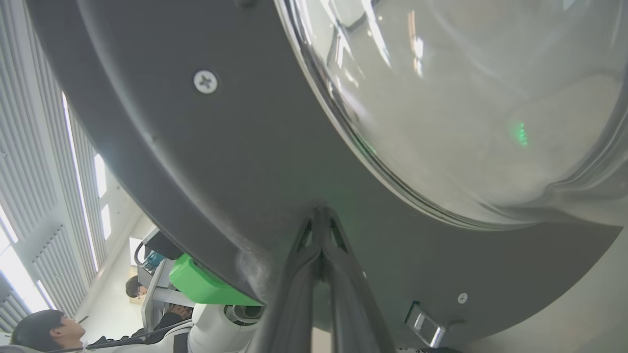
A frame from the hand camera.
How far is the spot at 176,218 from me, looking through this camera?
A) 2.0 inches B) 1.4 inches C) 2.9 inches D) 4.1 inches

D

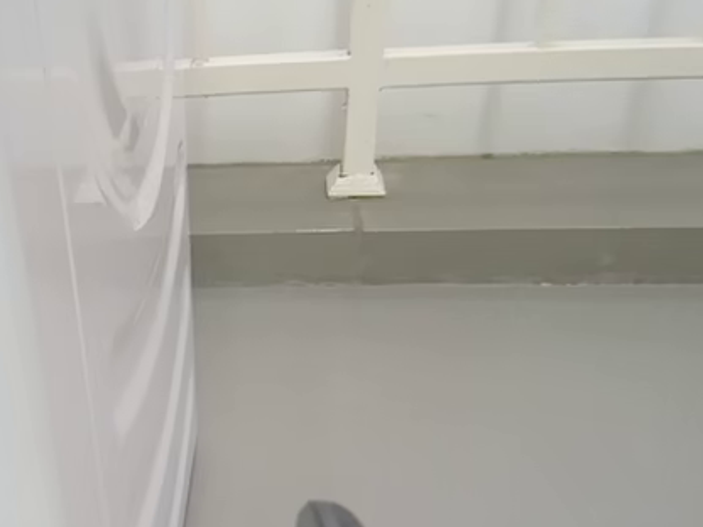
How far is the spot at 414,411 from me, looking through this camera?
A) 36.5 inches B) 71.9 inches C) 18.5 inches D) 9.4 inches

A

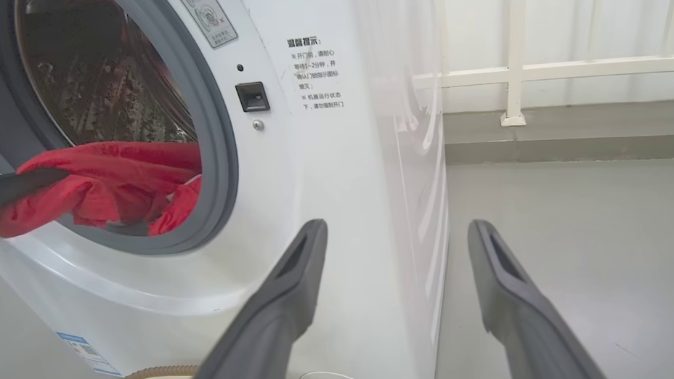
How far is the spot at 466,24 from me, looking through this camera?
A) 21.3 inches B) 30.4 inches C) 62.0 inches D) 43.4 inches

D

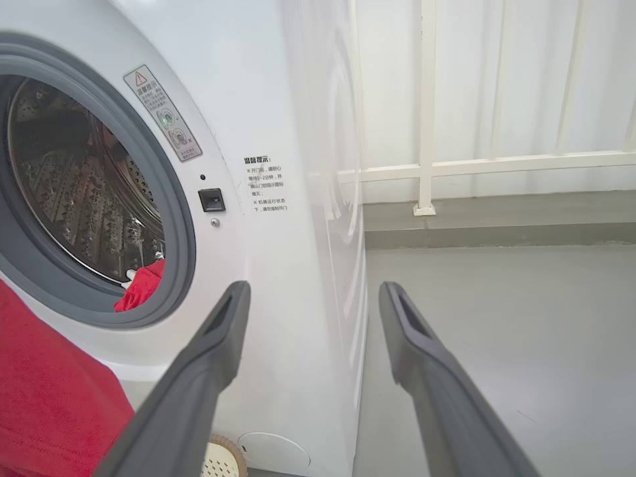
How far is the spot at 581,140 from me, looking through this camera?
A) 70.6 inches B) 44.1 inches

B

